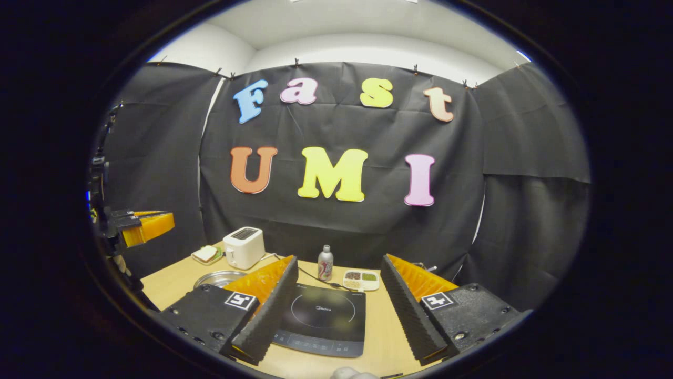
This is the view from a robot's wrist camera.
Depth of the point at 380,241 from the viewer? About 88.9 centimetres
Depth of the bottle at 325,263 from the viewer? About 65.3 centimetres
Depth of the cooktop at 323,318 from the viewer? About 37.8 centimetres
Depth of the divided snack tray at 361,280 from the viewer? About 66.6 centimetres
